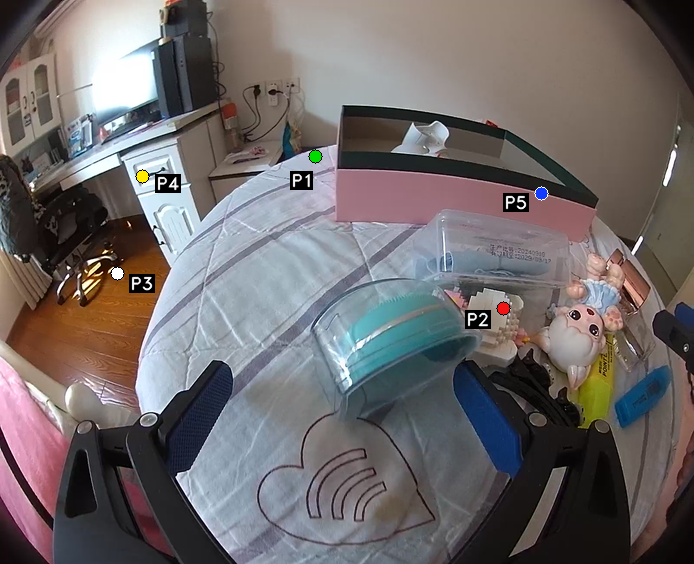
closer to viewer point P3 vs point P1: Point P1
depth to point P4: 79.3 cm
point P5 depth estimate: 18.1 cm
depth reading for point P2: 11.7 cm
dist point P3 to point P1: 162.4 cm
